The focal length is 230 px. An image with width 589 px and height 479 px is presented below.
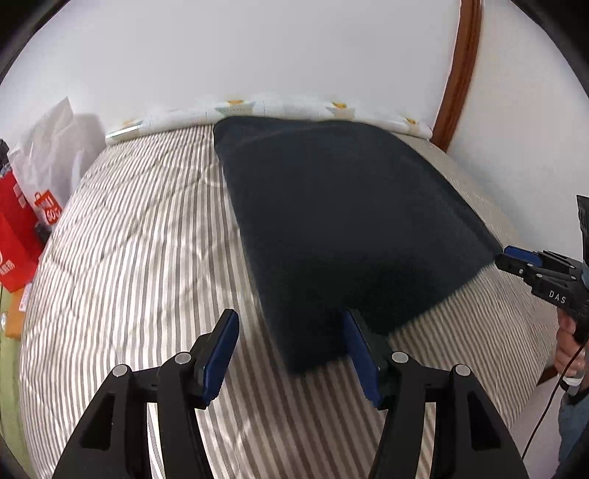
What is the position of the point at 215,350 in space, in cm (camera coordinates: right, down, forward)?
(-2.9, 3.8, 8.0)

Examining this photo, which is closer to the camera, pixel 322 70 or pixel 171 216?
pixel 171 216

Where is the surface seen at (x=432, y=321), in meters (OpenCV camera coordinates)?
(0.128, 0.060, 0.168)

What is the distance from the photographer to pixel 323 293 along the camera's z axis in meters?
0.141

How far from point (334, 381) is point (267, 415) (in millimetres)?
50

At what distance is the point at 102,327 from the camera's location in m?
0.130

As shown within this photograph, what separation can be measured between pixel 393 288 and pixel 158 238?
21.5cm

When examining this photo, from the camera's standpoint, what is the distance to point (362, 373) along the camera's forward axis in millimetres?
81

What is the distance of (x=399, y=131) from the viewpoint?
511 mm

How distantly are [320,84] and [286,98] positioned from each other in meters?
0.094

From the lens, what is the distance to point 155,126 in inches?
13.79

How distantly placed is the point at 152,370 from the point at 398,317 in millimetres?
149

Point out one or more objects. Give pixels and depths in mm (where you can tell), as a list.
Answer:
- striped mattress (140, 258): 179 mm
- dark navy garment (339, 221)
- white patterned roll (265, 111): 407 mm

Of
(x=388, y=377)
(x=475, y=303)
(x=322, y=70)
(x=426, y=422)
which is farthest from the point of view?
(x=322, y=70)

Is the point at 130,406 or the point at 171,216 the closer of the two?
the point at 130,406

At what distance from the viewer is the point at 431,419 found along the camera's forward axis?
0.110m

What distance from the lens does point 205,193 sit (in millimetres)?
246

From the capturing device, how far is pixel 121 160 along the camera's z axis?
29.6 centimetres
